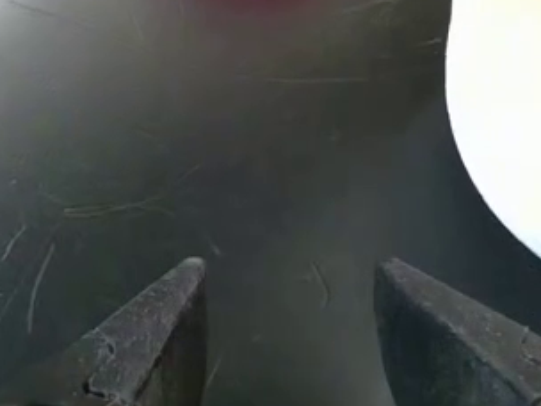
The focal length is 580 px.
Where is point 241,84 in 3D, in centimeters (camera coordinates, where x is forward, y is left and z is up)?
(23.4, 1.2, 4.8)

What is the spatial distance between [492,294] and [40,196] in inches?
6.62

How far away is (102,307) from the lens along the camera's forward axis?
0.201m

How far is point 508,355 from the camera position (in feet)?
0.229

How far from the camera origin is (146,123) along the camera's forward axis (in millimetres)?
227

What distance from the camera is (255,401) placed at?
0.190 metres

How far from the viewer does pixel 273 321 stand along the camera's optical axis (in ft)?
0.655

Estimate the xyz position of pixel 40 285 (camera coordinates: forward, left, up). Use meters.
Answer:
(0.203, 0.083, -0.030)

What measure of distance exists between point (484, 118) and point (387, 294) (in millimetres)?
77

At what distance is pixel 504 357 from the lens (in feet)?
0.227

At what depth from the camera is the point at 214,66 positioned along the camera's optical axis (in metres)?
0.237

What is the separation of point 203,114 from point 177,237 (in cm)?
5.2

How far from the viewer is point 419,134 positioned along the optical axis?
22.6cm

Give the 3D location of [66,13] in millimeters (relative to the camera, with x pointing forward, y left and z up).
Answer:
(247, 90, 84)

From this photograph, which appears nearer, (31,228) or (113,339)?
(113,339)

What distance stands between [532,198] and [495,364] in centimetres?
8.8

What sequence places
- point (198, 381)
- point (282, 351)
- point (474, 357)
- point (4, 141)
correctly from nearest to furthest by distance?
point (474, 357)
point (198, 381)
point (282, 351)
point (4, 141)

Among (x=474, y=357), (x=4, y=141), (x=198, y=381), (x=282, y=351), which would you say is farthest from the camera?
(x=4, y=141)

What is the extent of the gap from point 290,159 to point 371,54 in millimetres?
59

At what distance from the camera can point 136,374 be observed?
0.063 m

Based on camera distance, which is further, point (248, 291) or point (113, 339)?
point (248, 291)

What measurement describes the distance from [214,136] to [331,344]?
90 mm
